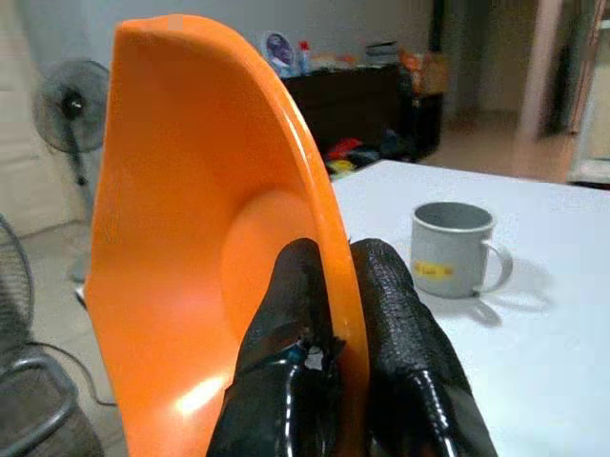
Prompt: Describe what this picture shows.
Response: A gripper with black fingers holds an orange bowl by its rim beside a white table with a grey mug on it, with a fan in the background.

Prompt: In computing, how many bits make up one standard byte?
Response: One standard byte is made up of eight bits.

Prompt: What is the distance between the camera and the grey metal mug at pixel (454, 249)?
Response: Roughly 397 mm.

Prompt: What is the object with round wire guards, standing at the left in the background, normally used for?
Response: Blowing air to cool people

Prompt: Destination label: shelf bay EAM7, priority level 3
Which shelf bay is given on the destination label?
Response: The shelf bay is EAM7.

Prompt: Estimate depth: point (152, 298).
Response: Close to 185 mm.

